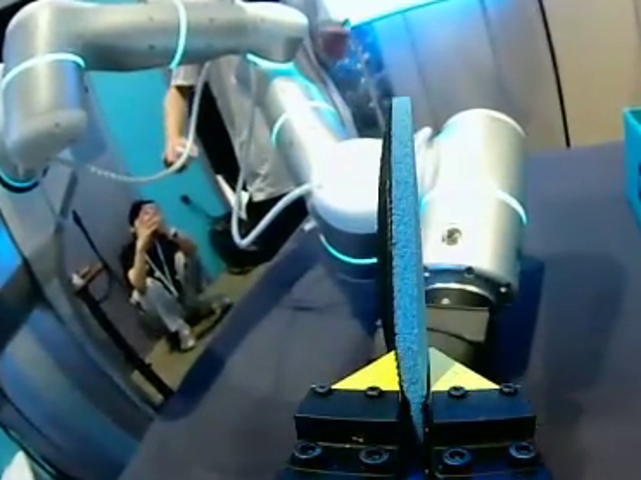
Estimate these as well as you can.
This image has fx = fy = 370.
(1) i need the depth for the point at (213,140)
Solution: Around 2692 millimetres.
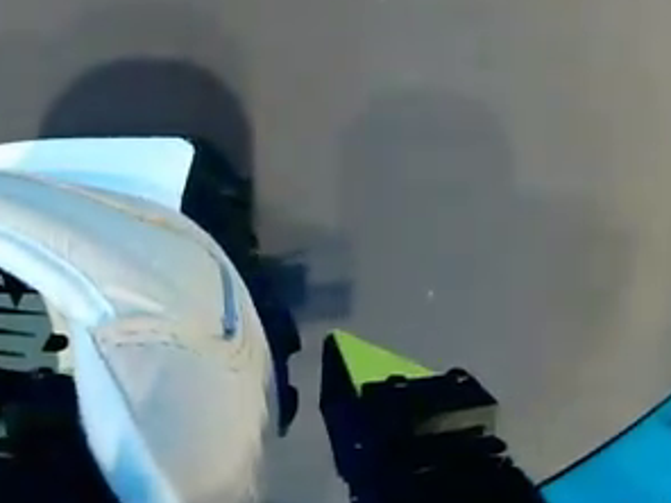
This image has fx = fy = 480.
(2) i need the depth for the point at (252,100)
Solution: Around 149 millimetres.
